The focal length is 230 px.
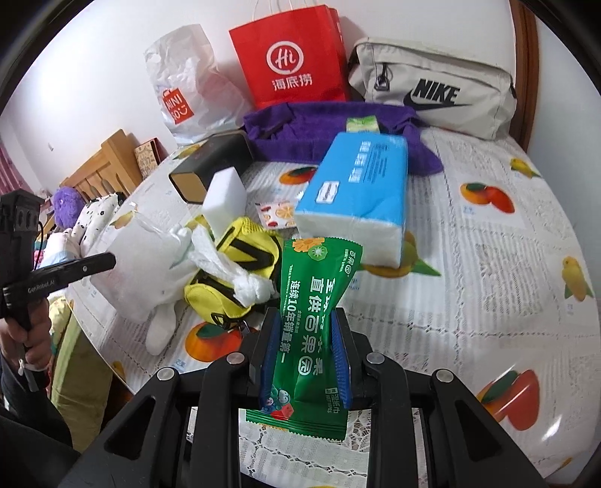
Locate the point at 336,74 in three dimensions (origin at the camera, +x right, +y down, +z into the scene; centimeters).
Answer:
(6.6, -38.6, 38.1)

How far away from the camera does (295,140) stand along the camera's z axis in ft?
1.016

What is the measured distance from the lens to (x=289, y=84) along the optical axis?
0.422 metres

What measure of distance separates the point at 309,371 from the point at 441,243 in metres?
0.175

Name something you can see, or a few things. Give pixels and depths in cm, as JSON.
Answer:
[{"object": "yellow pouch", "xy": [218, 301], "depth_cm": 17.4}]

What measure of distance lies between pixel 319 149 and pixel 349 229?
18.2 centimetres

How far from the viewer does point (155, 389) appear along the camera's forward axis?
0.177ft

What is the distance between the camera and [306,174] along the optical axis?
0.312m

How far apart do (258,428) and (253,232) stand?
172mm

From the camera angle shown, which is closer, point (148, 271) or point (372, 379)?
point (372, 379)

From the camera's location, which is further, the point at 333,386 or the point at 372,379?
the point at 333,386

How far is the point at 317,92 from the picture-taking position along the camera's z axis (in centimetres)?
42.4

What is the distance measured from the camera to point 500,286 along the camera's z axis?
155mm

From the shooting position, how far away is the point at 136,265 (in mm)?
189

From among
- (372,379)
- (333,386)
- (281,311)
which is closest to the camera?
(372,379)

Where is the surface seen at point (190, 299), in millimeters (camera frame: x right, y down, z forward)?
(-103, 40, 187)

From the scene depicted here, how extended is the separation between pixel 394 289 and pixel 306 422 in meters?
0.129

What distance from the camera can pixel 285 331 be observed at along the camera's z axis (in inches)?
4.55
